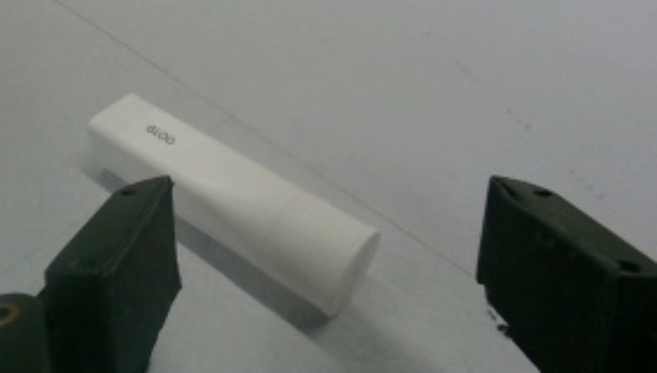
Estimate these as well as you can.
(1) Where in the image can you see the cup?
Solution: I can't tell, because I don't see any cup.
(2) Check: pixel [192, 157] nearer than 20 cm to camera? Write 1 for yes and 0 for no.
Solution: 1
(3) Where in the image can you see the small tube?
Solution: [227, 194]
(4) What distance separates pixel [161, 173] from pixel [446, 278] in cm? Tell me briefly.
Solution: About 8.6 cm.
